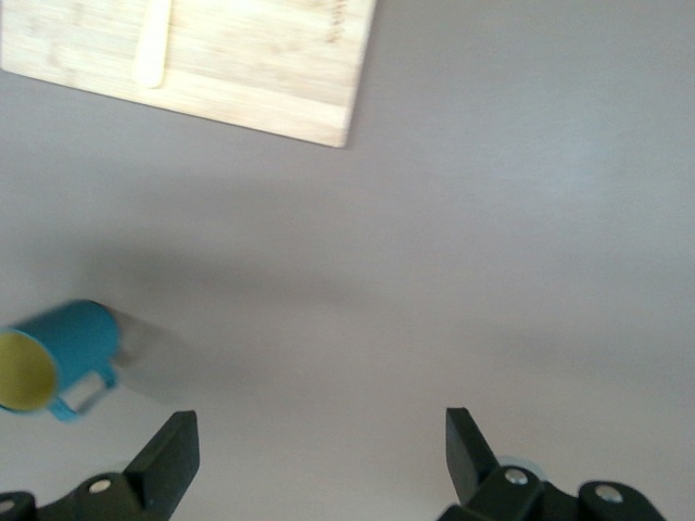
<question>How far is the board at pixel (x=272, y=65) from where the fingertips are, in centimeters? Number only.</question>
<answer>32.9</answer>
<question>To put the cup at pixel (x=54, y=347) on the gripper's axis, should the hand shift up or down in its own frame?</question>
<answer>down</answer>
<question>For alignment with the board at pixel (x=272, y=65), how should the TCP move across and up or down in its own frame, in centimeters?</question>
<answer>5.8 to the left, 21.2 up</answer>
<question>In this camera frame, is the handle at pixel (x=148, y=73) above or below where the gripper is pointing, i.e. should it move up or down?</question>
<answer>up</answer>
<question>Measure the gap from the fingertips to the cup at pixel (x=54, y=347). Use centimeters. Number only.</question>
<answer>33.0</answer>
